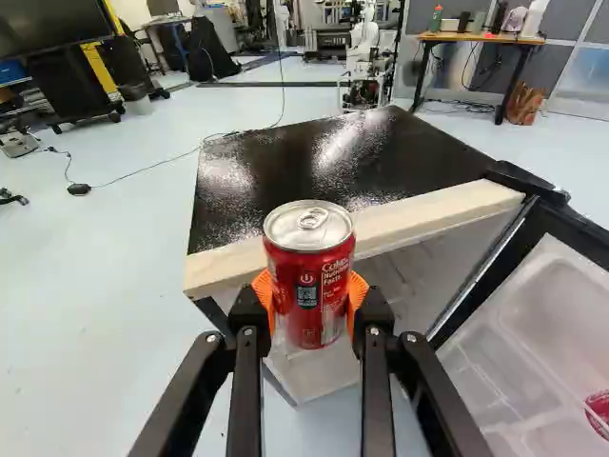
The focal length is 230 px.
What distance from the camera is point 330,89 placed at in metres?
3.656

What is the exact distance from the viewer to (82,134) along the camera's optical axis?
294.8 centimetres

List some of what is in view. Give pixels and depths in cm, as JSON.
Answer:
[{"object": "black-topped fridge", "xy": [286, 171], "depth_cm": 38.1}]

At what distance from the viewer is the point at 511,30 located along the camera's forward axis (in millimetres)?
2199

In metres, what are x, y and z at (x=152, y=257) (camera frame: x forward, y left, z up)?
(1.319, 0.941, -0.113)

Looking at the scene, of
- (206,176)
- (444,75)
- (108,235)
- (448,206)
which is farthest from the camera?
(444,75)

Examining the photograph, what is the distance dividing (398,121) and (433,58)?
321.5cm

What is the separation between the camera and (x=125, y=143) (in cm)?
260.9

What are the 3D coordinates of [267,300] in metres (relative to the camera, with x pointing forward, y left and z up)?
(0.153, 0.031, -0.042)

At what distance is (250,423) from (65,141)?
4395 millimetres

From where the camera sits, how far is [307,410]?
0.774 m

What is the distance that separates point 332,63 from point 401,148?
587.1 centimetres

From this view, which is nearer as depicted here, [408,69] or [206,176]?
[206,176]

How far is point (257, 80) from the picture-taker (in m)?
4.321

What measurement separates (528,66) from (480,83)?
1.493ft

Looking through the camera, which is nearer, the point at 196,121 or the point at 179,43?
the point at 196,121

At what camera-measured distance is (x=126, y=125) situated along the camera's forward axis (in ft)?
9.999

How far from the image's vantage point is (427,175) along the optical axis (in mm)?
343
